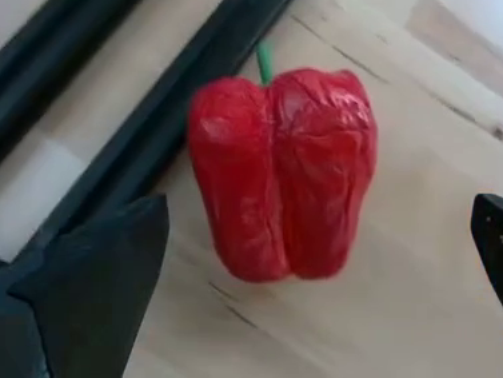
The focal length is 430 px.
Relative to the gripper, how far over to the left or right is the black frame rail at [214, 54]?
Left by 4.1 cm
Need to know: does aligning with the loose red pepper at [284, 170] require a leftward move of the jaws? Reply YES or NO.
YES
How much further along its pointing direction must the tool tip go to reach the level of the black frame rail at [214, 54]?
Around 8.8 cm
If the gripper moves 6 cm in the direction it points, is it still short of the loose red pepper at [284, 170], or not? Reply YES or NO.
NO
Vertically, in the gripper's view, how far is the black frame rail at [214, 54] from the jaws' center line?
Up by 2.8 cm
